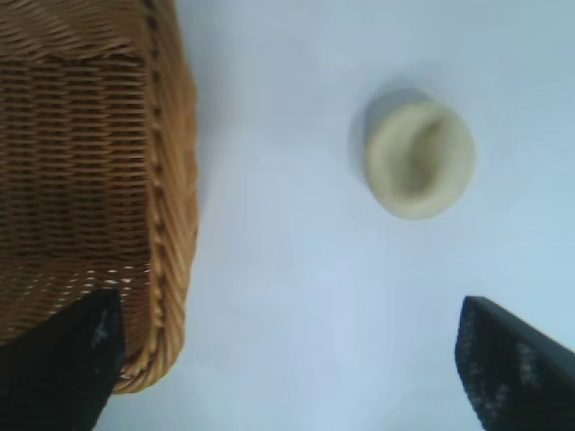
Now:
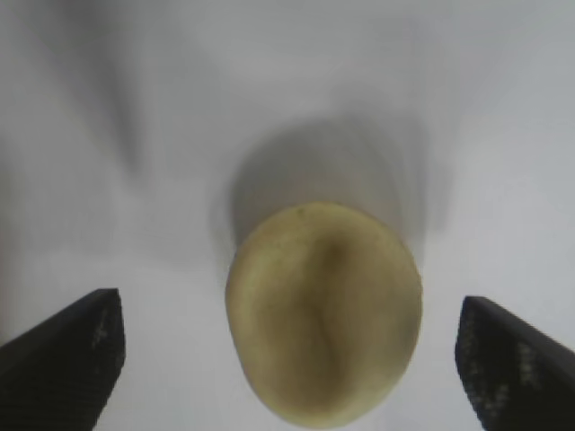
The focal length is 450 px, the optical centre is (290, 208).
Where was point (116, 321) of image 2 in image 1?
on the gripper
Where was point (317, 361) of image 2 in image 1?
[411, 176]
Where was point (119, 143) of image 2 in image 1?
[302, 56]
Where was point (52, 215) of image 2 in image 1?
[252, 97]
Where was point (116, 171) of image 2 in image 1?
[296, 74]
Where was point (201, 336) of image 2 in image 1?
[325, 185]
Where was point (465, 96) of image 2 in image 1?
[507, 48]
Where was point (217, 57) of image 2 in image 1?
[369, 12]
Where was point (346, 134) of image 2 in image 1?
[436, 64]
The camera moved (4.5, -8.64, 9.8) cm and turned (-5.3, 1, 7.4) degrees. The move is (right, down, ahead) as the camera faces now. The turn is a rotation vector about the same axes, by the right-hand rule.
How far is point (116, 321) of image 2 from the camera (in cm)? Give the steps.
Same point in image 1: it moves with the camera, so can't triangulate
Estimated depth ≈ 11.4 cm
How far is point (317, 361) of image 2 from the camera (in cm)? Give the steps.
Same point in image 1: (411, 176)
Lens distortion: small
With the camera's turn undone = (411, 176) rotated by (5.3, -1, -7.4) degrees = (396, 119)
Shift in y = 119 - 361 = -242 px
Pixels from centre = 119 - 208 = -89 px
Depth = (focal length × move down - pixels from centre × move ahead) / shift = (450 × (-8.64) - (-89) × 9.8) / (-242) = (-3888 - (-872.2)) / (-242) = -3015.8 / (-242) = 12.5 cm
